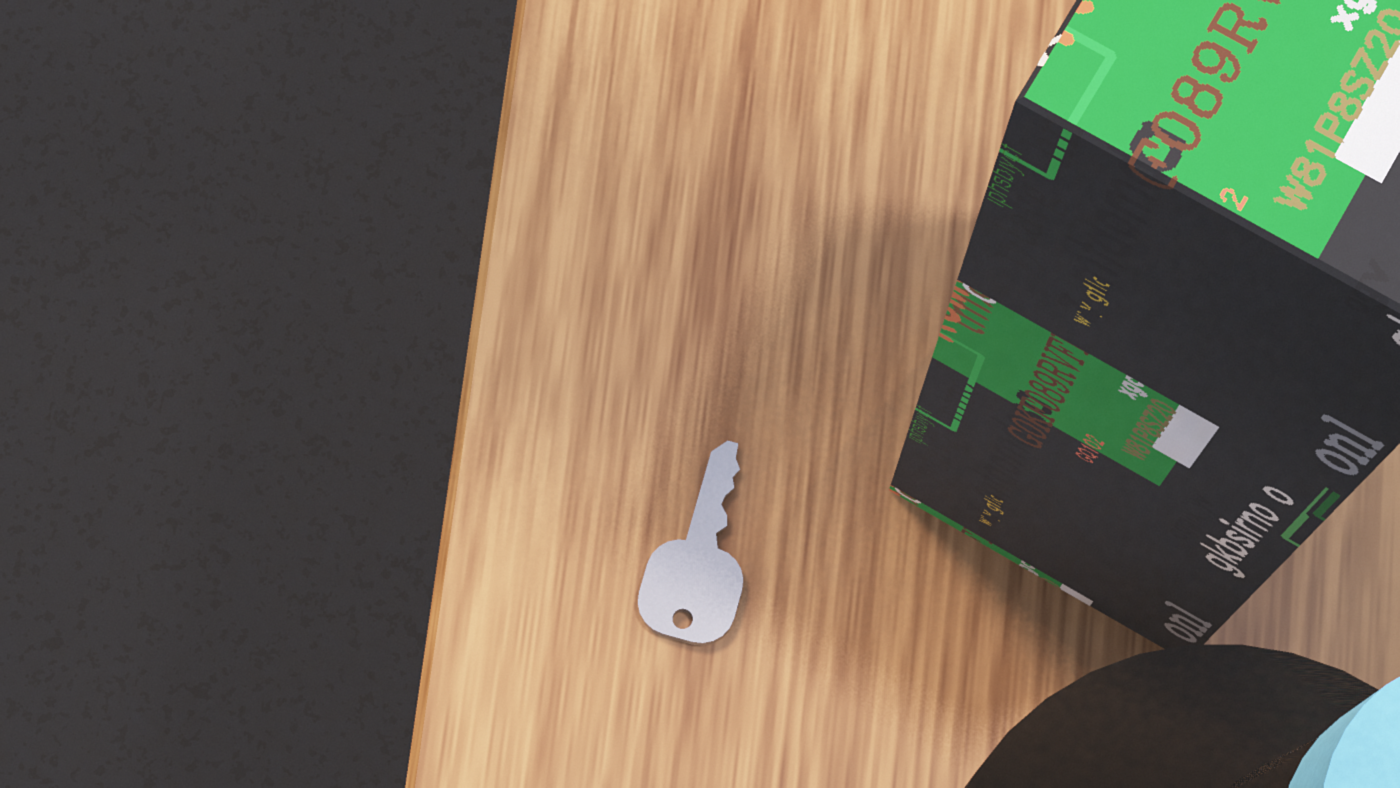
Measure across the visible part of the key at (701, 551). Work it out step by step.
Actual size ≈ 4.1 cm
Edges: (677, 640), (731, 442)
Size in the image = sqrt((731 - 677)^2 + (640 - 442)^2) = 205 px
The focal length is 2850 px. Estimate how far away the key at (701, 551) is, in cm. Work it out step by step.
Distance from the camera = focal length * actual size / size in the image = 2850 * 4.1 / 205 = 57.0 cm
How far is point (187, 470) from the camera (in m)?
1.21
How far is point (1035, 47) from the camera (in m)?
0.58
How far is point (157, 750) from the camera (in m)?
1.18
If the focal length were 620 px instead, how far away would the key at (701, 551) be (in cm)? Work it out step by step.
Distance from the camera = focal length * actual size / size in the image = 620 * 4.1 / 205 = 12.4 cm
